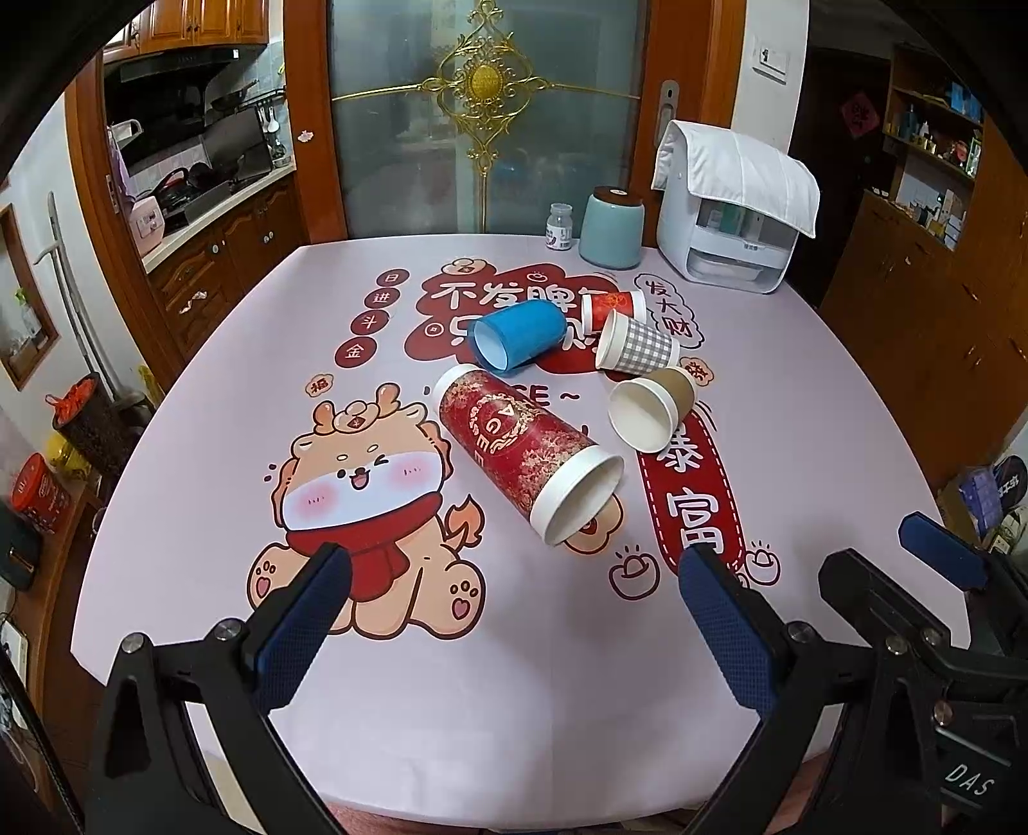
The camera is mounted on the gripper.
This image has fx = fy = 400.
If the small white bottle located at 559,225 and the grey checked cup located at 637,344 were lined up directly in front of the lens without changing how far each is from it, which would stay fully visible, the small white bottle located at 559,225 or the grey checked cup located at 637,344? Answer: the grey checked cup
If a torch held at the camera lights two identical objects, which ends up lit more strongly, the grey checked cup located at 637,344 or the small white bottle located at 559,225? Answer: the grey checked cup
